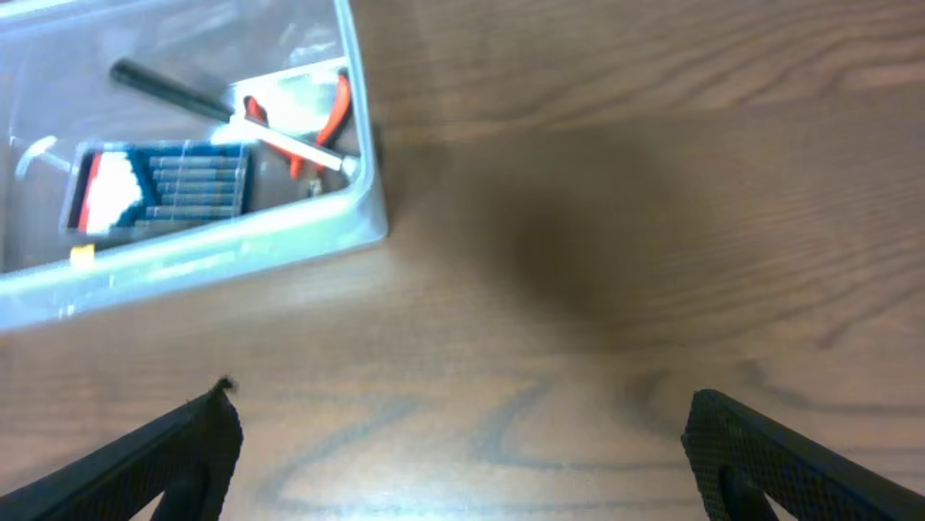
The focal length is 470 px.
- tool-frame up/down offset to the black screwdriver handle at <136, 77>: Up by 5.2 cm.
- the black screwdriver handle at <136, 77> forward separation from fingertips along the gripper's pointing direction: 25.9 cm.
- sideways offset of the black screwdriver handle at <136, 77> from fingertips: Left by 21.7 cm.
